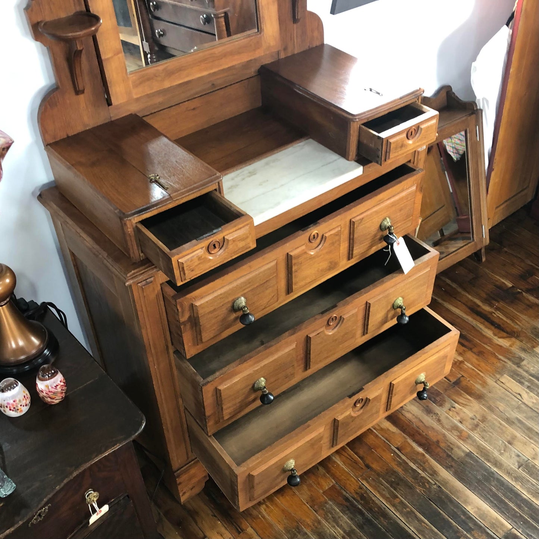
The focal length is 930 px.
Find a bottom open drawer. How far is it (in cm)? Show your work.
Position in the image: (324, 409)
Opposite edges: (212, 476), (455, 330)
Span in the image = sqrt((455 - 212)^2 + (476 - 330)^2) = 283 px
Physical span ≈ 78.1 cm
Depth = focal length * physical span / span in the image = 930 * 78.1 / 283 = 256.7 cm
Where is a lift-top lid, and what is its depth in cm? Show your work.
Position in the image: (134, 164)
Opposite edges: (49, 145), (216, 182)
Span in the image = sqrt((216 - 49)^2 + (182 - 145)^2) = 171 px
Physical span ≈ 39.5 cm
Depth = focal length * physical span / span in the image = 930 * 39.5 / 171 = 214.8 cm
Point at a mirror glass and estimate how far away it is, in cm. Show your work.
Position in the image: (446, 196)
Opposite edges: (443, 257), (449, 136)
Span in the image = sqrt((449 - 443)^2 + (257 - 136)^2) = 121 px
Physical span ≈ 42.3 cm
Depth = focal length * physical span / span in the image = 930 * 42.3 / 121 = 325.1 cm
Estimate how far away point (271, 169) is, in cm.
232.4
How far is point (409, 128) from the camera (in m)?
2.31
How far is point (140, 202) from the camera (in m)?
2.06
